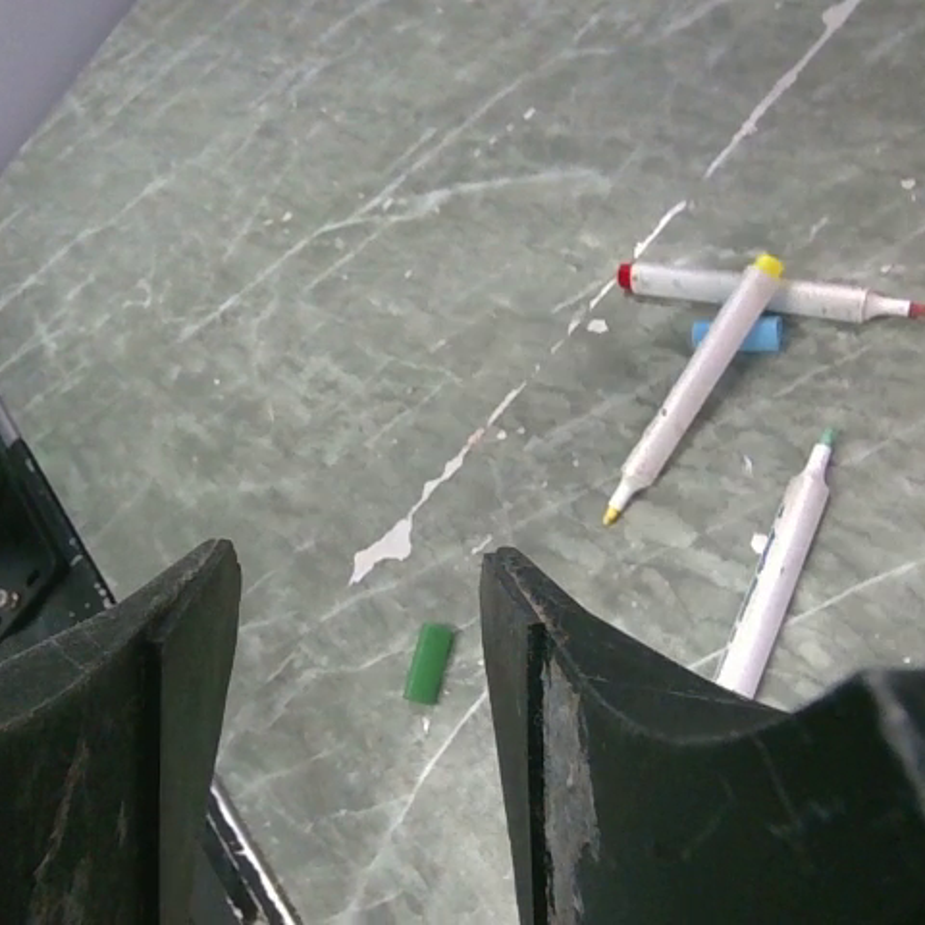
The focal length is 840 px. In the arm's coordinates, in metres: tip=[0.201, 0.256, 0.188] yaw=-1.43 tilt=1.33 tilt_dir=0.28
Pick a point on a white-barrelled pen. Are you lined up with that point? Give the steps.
White-barrelled pen: at (760, 280)
Spot straight below the gripper: (630, 698)
Error right in the image ~ 0.070 m
Error up in the image ~ 0.135 m
Image right, in the arm's axes = (cos(yaw), sin(yaw)) = (cos(-1.43), sin(-1.43)) = (0.140, -0.990)
Image up, in the arm's axes = (-sin(yaw), cos(yaw)) = (0.990, 0.140)
Move = error right * image right + error up * image up = 0.070 * (0.140, -0.990) + 0.135 * (0.990, 0.140) = (0.143, -0.050) m
Goal = tip + move = (0.201, 0.256) + (0.143, -0.050) = (0.344, 0.206) m
Distance to move = sqrt(0.143**2 + (-0.050)**2) = 0.151 m
Lined up (within 0.02 m)? 0.151 >= 0.02, so no
